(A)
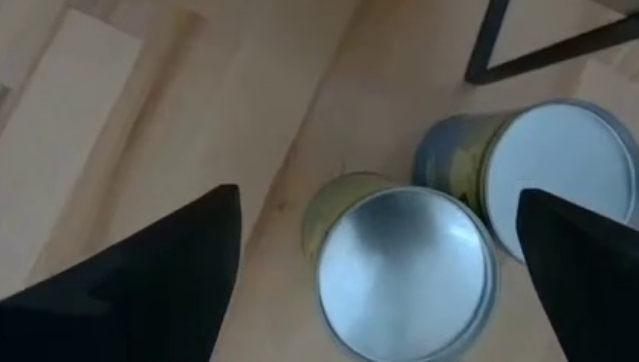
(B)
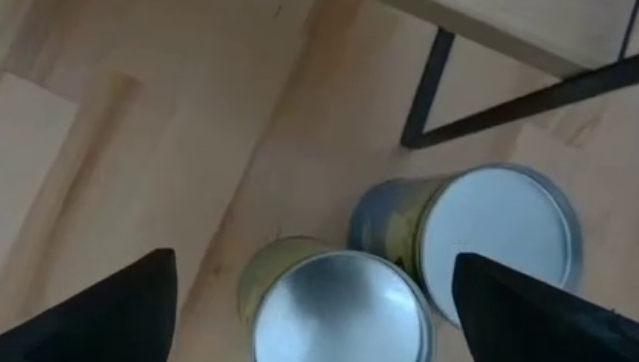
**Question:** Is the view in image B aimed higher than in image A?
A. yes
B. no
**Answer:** A

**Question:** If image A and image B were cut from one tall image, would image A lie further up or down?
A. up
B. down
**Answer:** B

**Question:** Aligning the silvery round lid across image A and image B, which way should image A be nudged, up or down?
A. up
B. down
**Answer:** B

